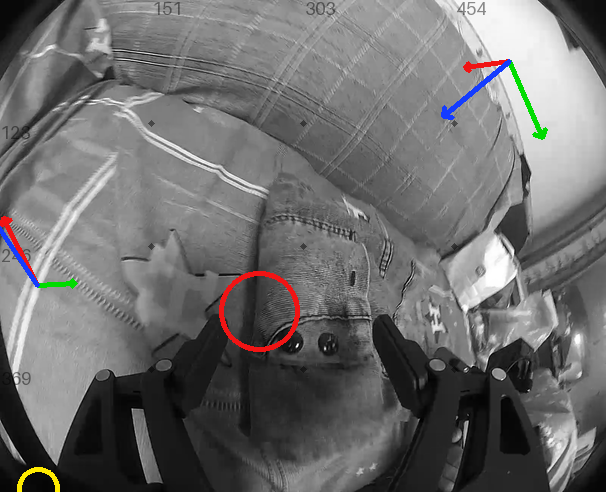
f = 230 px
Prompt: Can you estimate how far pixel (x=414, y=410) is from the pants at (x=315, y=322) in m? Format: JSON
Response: {"estimate_m": 0.080}

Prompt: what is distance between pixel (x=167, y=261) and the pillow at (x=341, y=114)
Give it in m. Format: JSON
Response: {"estimate_m": 0.343}

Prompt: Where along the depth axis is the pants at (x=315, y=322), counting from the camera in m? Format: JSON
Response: {"estimate_m": 0.134}

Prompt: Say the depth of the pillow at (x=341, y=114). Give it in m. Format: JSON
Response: {"estimate_m": 0.331}

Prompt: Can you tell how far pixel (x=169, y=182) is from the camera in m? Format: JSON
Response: {"estimate_m": 0.158}

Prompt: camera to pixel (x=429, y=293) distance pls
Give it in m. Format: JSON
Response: {"estimate_m": 0.440}

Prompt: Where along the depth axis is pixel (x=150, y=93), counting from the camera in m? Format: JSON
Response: {"estimate_m": 0.230}

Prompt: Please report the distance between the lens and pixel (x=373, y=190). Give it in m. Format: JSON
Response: {"estimate_m": 0.462}

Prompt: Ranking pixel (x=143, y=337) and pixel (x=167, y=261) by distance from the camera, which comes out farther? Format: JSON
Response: {"estimate": "pixel (x=167, y=261)"}

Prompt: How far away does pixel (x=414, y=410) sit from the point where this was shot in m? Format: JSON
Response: {"estimate_m": 0.062}

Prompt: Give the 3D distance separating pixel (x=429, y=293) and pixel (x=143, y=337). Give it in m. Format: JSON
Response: {"estimate_m": 0.497}

